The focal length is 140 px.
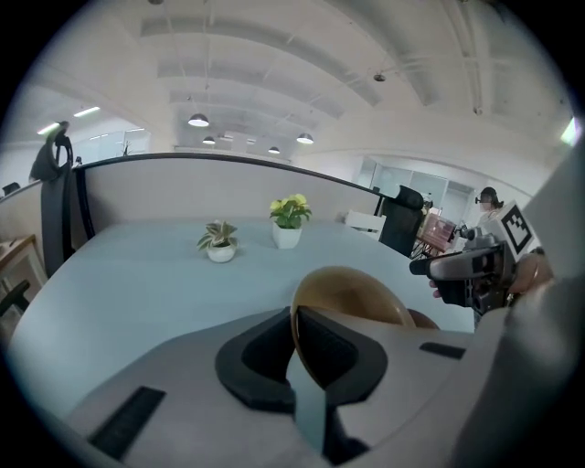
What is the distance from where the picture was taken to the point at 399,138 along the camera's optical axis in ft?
8.096

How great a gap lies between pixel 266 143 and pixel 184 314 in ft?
21.680

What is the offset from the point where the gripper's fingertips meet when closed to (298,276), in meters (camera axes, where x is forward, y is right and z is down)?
(0.188, 0.001, 0.040)

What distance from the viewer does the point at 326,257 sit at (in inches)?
15.86

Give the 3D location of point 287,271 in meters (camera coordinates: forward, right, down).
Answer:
(0.306, -0.015, 0.085)

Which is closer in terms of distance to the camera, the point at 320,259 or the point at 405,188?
the point at 320,259

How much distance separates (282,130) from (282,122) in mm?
339

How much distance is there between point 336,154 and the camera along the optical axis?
13.750 feet

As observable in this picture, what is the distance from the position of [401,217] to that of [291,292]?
1.329 m

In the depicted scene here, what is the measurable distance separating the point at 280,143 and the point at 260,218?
243.85 inches

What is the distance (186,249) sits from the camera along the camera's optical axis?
0.980 ft

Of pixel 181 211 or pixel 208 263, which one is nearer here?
pixel 208 263

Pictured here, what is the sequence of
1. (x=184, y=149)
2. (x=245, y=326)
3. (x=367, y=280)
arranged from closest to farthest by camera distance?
(x=245, y=326), (x=367, y=280), (x=184, y=149)

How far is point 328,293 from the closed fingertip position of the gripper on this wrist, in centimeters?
3.8

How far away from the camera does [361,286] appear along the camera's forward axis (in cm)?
13.5

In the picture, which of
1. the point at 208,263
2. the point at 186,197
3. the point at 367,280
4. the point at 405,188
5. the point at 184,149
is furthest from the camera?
the point at 184,149

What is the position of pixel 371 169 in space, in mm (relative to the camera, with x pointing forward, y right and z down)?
(4232, 2752, -2332)

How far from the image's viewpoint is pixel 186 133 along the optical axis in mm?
3732

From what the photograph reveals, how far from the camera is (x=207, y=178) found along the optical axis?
0.463 metres

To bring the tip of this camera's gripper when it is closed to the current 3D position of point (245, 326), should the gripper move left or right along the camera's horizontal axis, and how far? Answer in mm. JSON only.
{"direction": "left", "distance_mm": 39}

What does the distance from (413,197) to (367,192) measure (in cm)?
55.7

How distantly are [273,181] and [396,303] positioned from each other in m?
0.608

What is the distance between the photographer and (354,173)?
391.8 cm

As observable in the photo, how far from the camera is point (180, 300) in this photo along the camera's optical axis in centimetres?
17.3

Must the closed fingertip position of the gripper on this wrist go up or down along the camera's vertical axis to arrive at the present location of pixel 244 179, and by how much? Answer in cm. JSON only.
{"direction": "up", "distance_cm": 28.6}

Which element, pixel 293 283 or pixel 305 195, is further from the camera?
pixel 305 195

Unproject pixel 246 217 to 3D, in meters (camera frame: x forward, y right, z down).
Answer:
(0.601, -0.218, -0.081)
